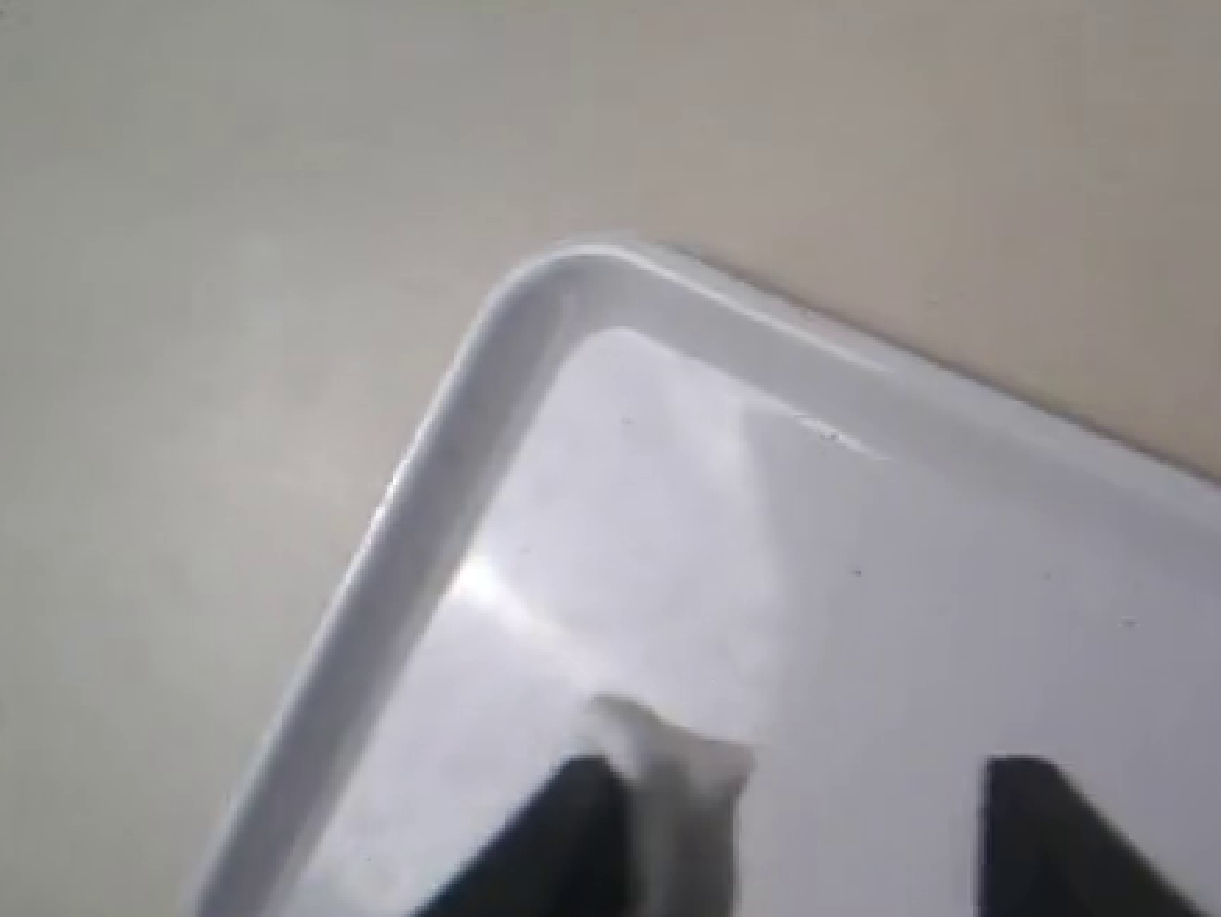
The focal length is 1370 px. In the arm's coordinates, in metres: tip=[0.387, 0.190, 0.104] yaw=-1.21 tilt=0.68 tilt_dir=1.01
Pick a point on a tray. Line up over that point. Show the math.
Tray: at (1180, 720)
Spot straight below the gripper: (1111, 800)
Offset right in the image: about 0.013 m
Offset up in the image: about 0.013 m
Image right, in the arm's axes = (cos(yaw), sin(yaw)) = (cos(-1.21), sin(-1.21)) = (0.353, -0.936)
Image up, in the arm's axes = (-sin(yaw), cos(yaw)) = (0.936, 0.353)
Move = offset right * image right + offset up * image up = 0.013 * (0.353, -0.936) + 0.013 * (0.936, 0.353) = (0.017, -0.008) m
New position = tip + move = (0.387, 0.190) + (0.017, -0.008) = (0.404, 0.182) m
Length of the move = sqrt(0.017^2 + (-0.008)^2) = 0.019 m
Lined up before moving (within 0.02 m)? 0.019 < 0.02, so yes
